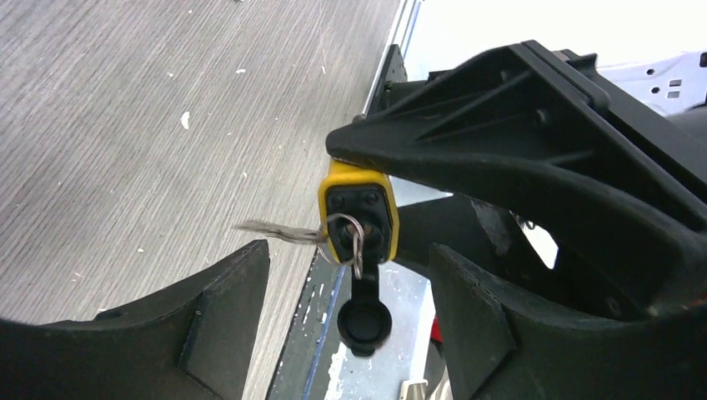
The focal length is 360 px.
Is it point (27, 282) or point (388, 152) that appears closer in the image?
point (388, 152)

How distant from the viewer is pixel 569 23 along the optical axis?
64.8 cm

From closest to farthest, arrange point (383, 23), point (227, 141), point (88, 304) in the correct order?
point (88, 304) → point (227, 141) → point (383, 23)

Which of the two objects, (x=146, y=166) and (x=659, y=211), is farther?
(x=146, y=166)

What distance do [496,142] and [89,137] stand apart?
0.612 feet

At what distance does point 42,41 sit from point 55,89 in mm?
20

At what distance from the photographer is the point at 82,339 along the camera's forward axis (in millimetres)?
47

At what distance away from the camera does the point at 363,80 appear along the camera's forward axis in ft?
1.509

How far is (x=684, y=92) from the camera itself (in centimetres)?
33.4

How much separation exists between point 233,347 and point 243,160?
190 mm

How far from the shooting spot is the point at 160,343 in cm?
6.6

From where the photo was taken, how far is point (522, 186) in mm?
97

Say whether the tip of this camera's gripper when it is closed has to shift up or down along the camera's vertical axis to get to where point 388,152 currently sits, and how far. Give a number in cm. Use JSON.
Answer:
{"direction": "up", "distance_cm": 3.6}

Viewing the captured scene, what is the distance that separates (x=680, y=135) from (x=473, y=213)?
0.084 m

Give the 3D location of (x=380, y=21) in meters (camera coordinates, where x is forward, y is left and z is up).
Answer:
(0.506, -0.038, 0.254)

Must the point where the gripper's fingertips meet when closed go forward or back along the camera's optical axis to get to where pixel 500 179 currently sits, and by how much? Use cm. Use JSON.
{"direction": "back", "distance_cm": 4.8}

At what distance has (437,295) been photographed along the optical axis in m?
0.132

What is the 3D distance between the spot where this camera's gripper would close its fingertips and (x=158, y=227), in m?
0.128

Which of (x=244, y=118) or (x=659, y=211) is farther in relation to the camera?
(x=244, y=118)

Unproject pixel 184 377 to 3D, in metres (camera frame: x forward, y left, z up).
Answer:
(0.075, 0.035, -0.037)

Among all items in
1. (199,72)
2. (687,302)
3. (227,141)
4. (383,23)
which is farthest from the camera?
(383,23)

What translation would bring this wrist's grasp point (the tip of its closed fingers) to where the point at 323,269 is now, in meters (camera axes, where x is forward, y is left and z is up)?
(0.239, 0.030, -0.056)

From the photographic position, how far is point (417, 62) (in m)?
0.650

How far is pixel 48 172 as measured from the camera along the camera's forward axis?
0.529 ft

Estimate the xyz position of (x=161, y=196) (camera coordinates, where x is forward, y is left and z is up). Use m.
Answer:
(0.212, 0.114, 0.003)

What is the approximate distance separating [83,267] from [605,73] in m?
0.466

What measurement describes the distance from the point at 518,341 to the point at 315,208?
1.019 ft
